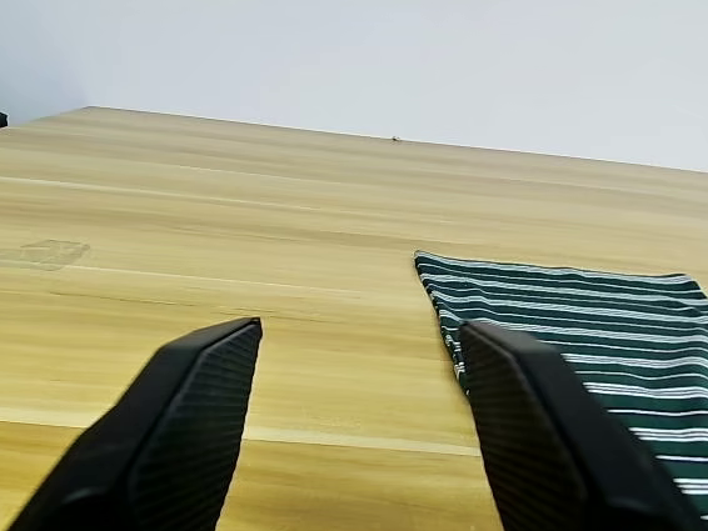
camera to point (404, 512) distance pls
about 17.4 cm
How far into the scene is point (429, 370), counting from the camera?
about 26.0 cm
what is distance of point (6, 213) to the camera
about 36.5 cm
